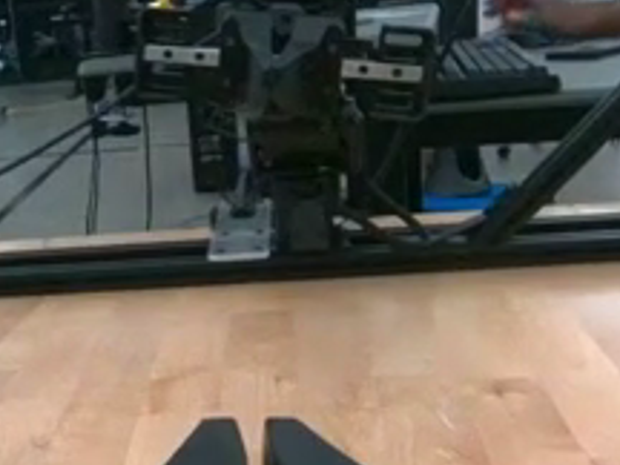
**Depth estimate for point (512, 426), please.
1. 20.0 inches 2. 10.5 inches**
1

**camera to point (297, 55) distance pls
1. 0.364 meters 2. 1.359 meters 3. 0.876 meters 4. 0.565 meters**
4

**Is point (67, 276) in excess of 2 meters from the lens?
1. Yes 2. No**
2

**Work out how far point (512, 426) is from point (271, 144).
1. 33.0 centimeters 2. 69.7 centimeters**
1

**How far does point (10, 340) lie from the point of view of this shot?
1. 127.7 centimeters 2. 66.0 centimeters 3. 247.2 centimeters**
2

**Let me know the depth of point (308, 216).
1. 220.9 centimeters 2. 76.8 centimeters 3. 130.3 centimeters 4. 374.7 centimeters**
2

